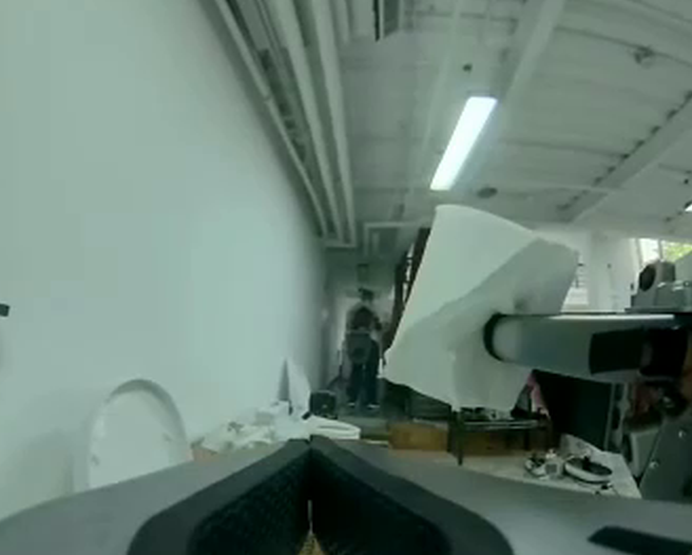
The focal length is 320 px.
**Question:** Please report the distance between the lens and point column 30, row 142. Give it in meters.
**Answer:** 0.447m

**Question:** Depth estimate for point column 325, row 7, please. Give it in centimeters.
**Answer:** 124.0cm

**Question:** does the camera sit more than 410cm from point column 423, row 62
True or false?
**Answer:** false

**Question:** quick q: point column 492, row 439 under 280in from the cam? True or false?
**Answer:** true

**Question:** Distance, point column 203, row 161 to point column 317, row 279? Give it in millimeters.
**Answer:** 2860mm

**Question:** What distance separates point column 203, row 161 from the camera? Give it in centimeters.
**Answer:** 125.3cm

